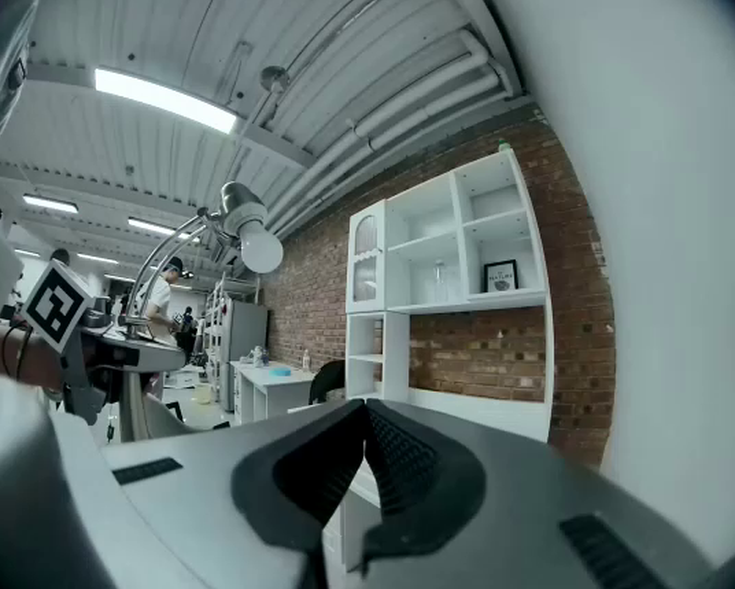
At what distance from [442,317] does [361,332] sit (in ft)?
1.59

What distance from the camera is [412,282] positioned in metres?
1.21

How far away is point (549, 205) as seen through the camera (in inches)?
30.28

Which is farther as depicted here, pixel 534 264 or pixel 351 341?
pixel 351 341

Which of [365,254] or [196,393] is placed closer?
[365,254]

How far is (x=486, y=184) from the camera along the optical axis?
88.6cm

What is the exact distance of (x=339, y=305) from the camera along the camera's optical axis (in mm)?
1764

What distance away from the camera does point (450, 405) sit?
0.91 meters

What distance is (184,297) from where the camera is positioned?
3751 mm

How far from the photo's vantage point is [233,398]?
2220 mm

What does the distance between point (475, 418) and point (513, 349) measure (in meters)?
0.37

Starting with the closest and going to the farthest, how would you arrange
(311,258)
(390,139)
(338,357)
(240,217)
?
(240,217) < (390,139) < (338,357) < (311,258)

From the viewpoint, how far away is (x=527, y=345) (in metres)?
0.80

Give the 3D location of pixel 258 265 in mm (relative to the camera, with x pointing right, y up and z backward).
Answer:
(-124, 33, -220)

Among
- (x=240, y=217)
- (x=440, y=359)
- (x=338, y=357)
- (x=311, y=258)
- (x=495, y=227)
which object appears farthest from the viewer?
(x=311, y=258)

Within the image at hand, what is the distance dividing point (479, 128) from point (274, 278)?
9.555 feet

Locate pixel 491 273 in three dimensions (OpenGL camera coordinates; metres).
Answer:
(0.578, 0.099, -0.878)

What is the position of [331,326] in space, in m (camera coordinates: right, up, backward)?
(-0.321, -0.277, -1.793)

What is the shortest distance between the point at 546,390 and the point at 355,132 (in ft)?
5.99

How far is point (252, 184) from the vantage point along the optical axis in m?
2.25

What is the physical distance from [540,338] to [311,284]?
195.8cm

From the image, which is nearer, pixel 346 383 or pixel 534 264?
pixel 534 264

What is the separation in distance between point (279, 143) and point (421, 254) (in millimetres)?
1702
